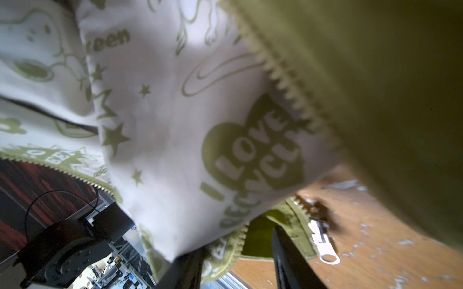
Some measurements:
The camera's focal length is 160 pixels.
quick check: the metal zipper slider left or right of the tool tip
Right.

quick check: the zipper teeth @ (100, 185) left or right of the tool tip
Left.

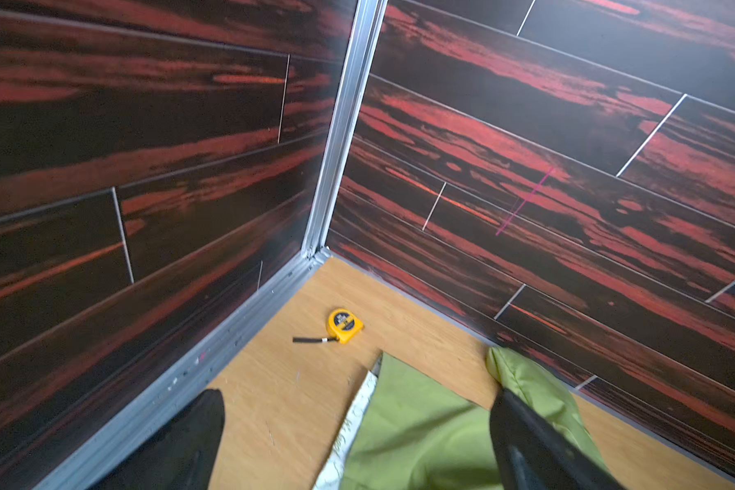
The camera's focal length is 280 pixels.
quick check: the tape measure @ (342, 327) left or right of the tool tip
Left.

